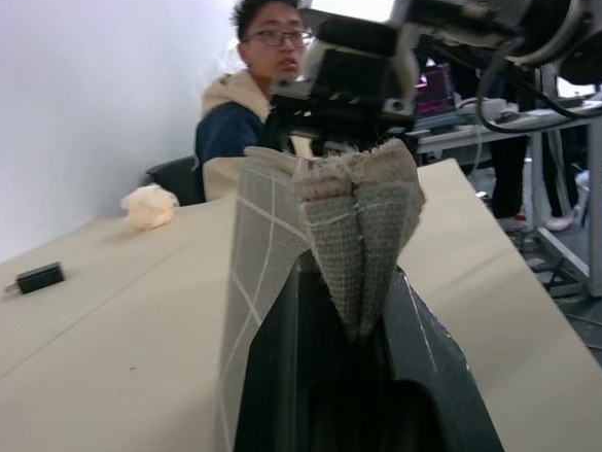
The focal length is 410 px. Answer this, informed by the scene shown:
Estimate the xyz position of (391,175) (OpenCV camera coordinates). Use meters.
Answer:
(0.015, -0.008, 0.067)

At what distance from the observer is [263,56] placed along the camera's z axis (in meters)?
0.94

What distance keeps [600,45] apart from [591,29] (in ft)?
0.05

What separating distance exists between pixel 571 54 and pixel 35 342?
0.48 m

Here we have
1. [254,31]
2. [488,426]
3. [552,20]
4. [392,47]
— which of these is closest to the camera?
[488,426]

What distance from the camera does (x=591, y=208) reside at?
1262 millimetres

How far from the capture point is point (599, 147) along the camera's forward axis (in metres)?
1.19

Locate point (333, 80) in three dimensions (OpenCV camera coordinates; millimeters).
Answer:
(16, -73, 207)

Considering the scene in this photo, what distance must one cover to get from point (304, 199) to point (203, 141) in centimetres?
89.3

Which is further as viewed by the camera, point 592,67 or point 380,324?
point 592,67

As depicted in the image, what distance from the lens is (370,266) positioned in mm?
64

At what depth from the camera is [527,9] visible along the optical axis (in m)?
0.27

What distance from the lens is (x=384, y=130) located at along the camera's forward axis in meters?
0.22

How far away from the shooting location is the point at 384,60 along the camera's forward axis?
20.4 centimetres

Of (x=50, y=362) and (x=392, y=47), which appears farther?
(x=50, y=362)

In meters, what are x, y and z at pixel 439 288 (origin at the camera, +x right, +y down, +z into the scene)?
(0.102, 0.047, 0.296)

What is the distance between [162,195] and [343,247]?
666mm

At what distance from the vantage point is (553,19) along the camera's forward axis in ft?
0.89

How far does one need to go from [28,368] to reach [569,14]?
46.7cm

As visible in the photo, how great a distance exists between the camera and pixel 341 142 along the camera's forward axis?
0.731 feet

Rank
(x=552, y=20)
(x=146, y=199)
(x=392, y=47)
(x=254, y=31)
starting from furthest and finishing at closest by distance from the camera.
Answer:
(x=254, y=31), (x=146, y=199), (x=552, y=20), (x=392, y=47)

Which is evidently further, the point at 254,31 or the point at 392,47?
the point at 254,31
